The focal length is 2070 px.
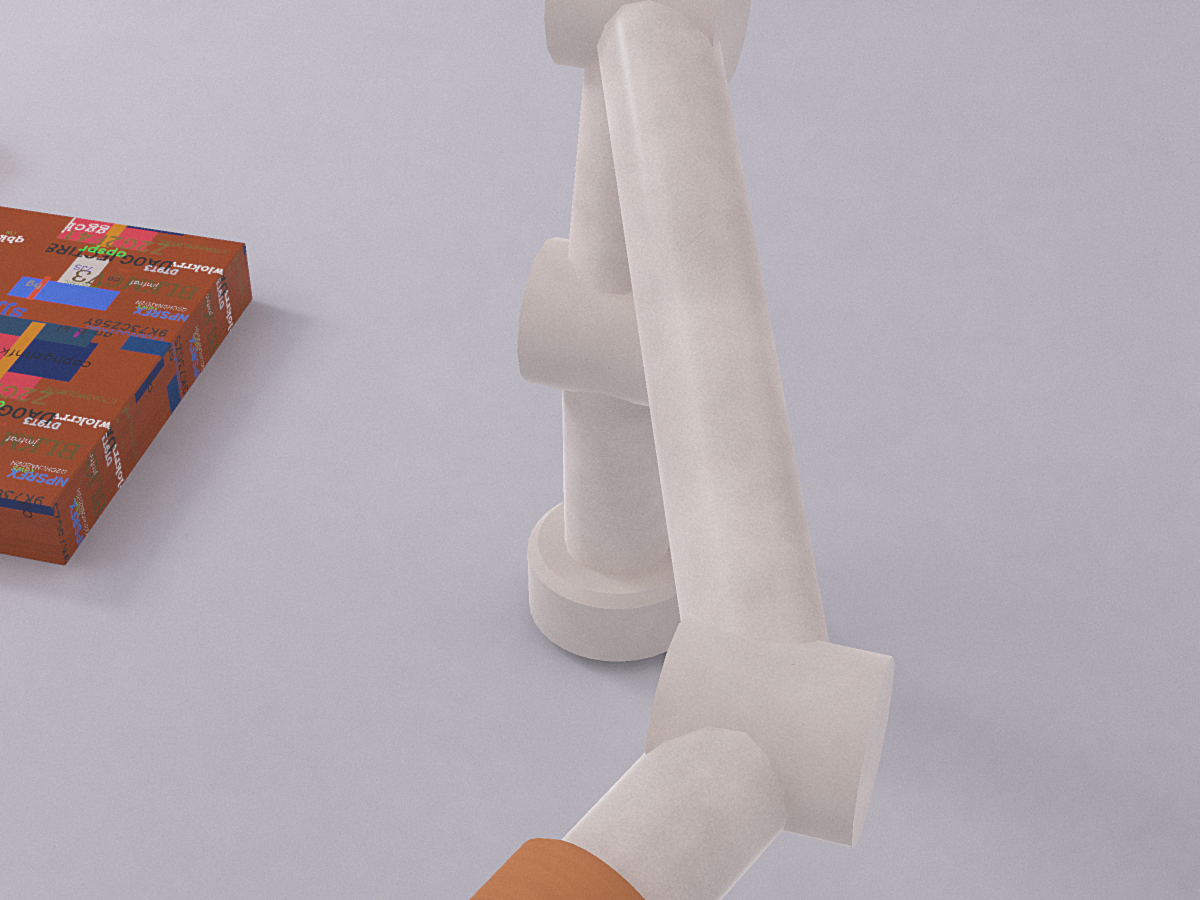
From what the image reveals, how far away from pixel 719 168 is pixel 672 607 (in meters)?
0.203

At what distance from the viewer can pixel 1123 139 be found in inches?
42.84

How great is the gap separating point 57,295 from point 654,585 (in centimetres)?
32.6

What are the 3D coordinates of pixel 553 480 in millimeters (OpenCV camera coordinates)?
(-20, 13, 869)

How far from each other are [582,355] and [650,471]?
6.2cm

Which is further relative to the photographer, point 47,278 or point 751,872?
point 47,278

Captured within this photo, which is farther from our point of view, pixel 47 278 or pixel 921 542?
pixel 47 278

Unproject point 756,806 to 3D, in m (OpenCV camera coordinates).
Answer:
(0.040, 0.092, 0.531)

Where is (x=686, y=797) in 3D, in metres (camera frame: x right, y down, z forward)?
(0.022, 0.088, 0.524)

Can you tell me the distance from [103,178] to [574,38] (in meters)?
0.460

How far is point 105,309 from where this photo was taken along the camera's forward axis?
91.1 centimetres

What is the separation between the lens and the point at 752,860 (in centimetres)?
53.8

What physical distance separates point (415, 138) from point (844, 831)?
632 millimetres

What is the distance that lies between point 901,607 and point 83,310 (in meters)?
0.381

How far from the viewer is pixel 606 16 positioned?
0.663 meters

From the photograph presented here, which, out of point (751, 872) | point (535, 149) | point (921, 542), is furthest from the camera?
point (535, 149)

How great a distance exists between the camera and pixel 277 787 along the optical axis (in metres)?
0.736

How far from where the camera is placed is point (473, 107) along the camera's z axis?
1116mm

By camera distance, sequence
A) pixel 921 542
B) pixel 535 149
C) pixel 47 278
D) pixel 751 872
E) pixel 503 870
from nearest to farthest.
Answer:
pixel 503 870
pixel 751 872
pixel 921 542
pixel 47 278
pixel 535 149

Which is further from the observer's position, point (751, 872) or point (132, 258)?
point (132, 258)

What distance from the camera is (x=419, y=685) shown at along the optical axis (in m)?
0.776

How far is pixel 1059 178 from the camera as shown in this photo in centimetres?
105.8

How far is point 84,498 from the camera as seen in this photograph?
83.4cm
